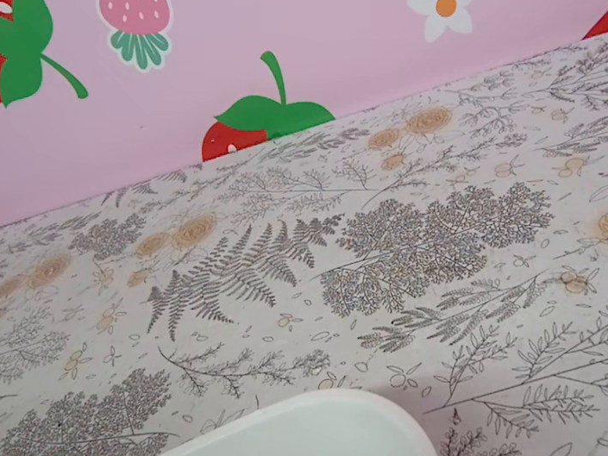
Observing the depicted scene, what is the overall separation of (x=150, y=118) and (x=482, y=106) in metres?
0.339

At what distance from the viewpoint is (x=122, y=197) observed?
0.607m

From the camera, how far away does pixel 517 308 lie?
303mm

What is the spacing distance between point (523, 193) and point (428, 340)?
12.5 cm

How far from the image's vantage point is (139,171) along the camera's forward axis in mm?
654

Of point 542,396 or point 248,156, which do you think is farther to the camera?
point 248,156

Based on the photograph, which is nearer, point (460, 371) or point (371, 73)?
point (460, 371)

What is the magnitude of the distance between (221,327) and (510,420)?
201mm

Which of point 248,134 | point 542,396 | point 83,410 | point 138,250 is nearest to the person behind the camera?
point 542,396

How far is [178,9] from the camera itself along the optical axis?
1.816 feet

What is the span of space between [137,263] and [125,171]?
189mm

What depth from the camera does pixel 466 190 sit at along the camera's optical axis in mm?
398

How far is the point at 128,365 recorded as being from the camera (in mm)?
401

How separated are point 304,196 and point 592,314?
248 millimetres

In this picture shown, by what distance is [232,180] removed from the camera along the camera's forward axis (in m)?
0.542

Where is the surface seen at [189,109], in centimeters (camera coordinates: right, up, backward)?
(-11.4, 11.3, -60.8)

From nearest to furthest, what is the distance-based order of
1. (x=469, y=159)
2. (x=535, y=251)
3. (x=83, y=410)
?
(x=535, y=251) → (x=83, y=410) → (x=469, y=159)

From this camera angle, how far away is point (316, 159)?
0.510m

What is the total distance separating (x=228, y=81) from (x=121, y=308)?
241 mm

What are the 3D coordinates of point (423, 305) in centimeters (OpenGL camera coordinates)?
(7.1, -4.2, -33.3)

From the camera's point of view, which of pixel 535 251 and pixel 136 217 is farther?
pixel 136 217

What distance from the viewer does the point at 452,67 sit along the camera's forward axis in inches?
21.69

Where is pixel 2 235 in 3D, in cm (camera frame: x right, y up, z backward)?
(-31.4, -0.8, -64.6)
